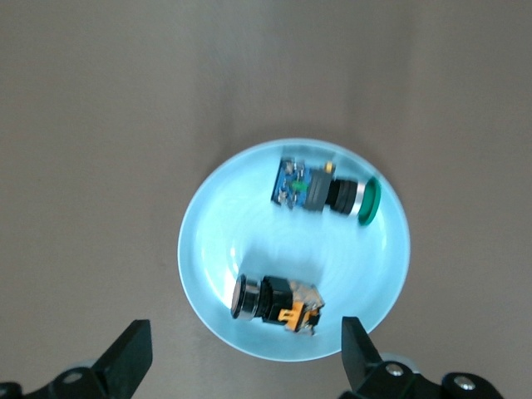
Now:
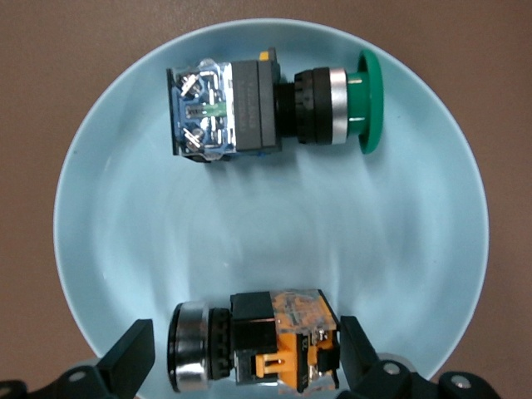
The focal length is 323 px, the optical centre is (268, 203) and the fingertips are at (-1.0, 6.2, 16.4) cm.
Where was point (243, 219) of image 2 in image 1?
[284, 237]
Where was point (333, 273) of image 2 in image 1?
[322, 277]
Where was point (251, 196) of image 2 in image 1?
[292, 226]
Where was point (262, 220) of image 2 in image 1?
[293, 240]
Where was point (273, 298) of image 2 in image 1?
[290, 283]
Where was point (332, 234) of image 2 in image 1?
[328, 258]
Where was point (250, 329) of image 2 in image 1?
[280, 295]
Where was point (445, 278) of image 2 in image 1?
[377, 295]
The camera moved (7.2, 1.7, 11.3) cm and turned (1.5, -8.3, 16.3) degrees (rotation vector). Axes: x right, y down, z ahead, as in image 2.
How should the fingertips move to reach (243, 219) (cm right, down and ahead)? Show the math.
In image 1: (284, 237)
Lens distortion: small
With the camera's turn undone = (284, 237) rotated by (-1.5, 8.3, -16.3) degrees = (341, 234)
Shift in x = 341 - 243 = 98 px
Pixels from centre = 341 - 268 = 73 px
Depth = (focal length * move right - pixels from centre * move ahead) / shift = (323 * 7.2 - 73 * 11.3) / 98 = (2325.6 - 824.9) / 98 = 1500.7 / 98 = 15.3 cm
Right of the camera = (x - centre x) * depth / focal length = (243 - 268) * 15.3 / 323 = -1.2 cm
Down from the camera = (y - centre y) * depth / focal length = (219 - 203) * 15.3 / 323 = 0.8 cm
Offset = (right, down, depth) - fingertips = (-1.2, 0.8, 15.3) - (-1.0, 6.2, 16.4) = (-0.2, -5.4, -1.1) cm
Between the fingers? no
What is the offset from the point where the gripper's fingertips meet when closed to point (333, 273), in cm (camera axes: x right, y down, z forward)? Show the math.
In image 1: (322, 277)
Lens distortion: small
With the camera's turn undone = (322, 277) rotated by (-1.5, 8.3, -16.3) degrees = (393, 263)
Shift in x = 393 - 333 = 60 px
Pixels from centre = 393 - 268 = 125 px
Depth = (focal length * move right - pixels from centre * move ahead) / shift = (323 * 7.2 - 125 * 11.3) / 60 = (2325.6 - 1412.5) / 60 = 913.1 / 60 = 15.2 cm
Right of the camera = (x - centre x) * depth / focal length = (333 - 268) * 15.2 / 323 = 3.1 cm
Down from the camera = (y - centre y) * depth / focal length = (273 - 203) * 15.2 / 323 = 3.3 cm
Offset = (right, down, depth) - fingertips = (3.1, 3.3, 15.2) - (-1.0, 6.2, 16.4) = (4.1, -2.9, -1.2) cm
Between the fingers? no
